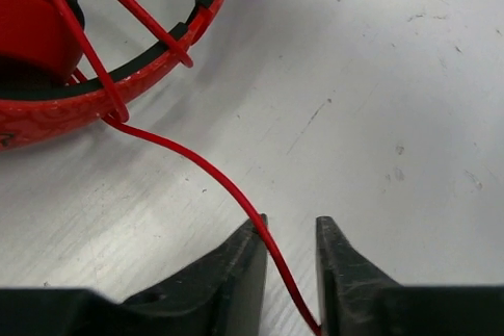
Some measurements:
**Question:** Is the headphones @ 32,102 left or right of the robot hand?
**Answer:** Left for the headphones @ 32,102.

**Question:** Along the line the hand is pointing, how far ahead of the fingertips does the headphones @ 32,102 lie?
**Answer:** 1.0 cm in the pointing direction.

